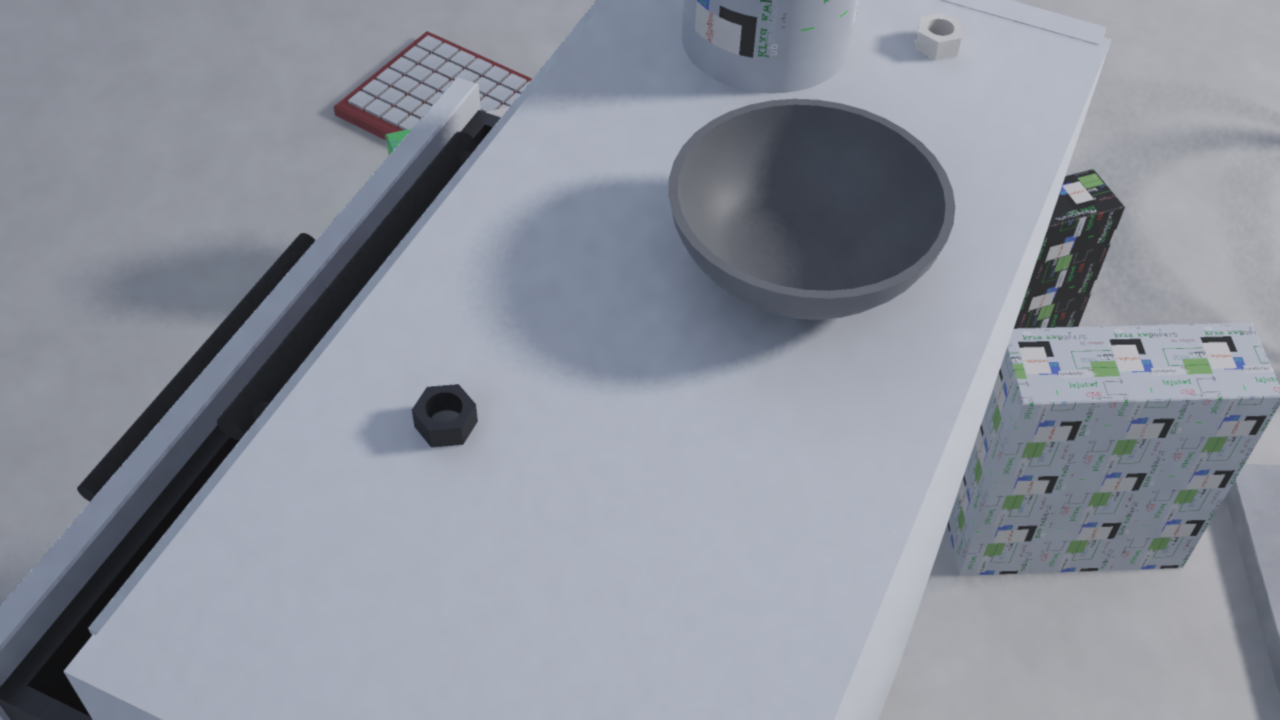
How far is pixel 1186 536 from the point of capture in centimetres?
95.1

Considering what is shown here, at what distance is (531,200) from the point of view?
1.569ft

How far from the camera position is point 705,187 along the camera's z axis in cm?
46.2

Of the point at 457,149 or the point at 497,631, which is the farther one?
the point at 457,149

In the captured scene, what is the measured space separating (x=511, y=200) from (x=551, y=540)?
13.5 centimetres

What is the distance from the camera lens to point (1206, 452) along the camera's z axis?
876 mm

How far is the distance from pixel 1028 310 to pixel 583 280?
649mm

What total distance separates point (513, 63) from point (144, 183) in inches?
13.51

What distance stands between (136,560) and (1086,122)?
3.243ft

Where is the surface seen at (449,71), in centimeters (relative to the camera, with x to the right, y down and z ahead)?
(-17.0, -25.7, 127.8)

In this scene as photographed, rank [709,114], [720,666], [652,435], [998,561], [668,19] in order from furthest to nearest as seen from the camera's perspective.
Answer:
[998,561] → [668,19] → [709,114] → [652,435] → [720,666]

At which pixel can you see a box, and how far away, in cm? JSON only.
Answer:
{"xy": [1110, 446], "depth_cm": 86.6}

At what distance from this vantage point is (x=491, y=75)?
1.276 metres

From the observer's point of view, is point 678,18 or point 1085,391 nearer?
point 678,18

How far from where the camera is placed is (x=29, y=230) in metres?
1.164

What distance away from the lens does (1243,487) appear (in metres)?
1.002

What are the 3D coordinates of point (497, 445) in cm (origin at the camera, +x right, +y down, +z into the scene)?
(-4.1, 2.5, 41.3)

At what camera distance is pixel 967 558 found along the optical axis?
957 millimetres
